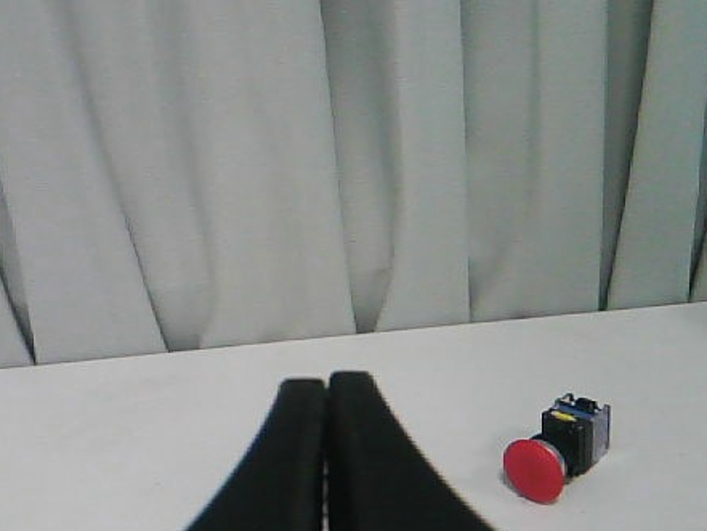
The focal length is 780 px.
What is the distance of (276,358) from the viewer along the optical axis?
670 mm

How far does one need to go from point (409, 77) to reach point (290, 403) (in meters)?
0.52

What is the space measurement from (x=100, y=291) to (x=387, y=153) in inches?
10.37

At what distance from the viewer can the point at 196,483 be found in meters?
0.51

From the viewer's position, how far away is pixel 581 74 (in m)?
0.61

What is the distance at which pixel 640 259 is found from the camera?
69.3 centimetres

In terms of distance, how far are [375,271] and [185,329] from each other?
0.571 ft

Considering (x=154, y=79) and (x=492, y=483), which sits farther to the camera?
(x=154, y=79)

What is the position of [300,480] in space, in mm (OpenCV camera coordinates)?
(-6, 24, 89)

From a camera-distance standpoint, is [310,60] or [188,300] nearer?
[310,60]

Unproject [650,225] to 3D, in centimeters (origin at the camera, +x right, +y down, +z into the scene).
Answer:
(25.4, -3.4, 67.8)

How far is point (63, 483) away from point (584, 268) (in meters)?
0.45

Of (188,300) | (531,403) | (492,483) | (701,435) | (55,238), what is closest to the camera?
(492,483)

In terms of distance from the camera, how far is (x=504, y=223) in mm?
674

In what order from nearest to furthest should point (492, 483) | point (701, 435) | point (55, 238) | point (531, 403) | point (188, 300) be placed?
point (492, 483)
point (701, 435)
point (531, 403)
point (55, 238)
point (188, 300)

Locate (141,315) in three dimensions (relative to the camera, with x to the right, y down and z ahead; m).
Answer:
(-0.180, 0.042, 0.667)

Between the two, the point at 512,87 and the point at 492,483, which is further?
the point at 512,87

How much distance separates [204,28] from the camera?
581 millimetres

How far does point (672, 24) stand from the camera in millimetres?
605

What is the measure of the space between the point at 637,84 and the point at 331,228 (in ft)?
0.90

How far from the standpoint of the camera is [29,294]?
64.4 centimetres

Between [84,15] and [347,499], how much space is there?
0.56 m

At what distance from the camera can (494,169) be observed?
655mm
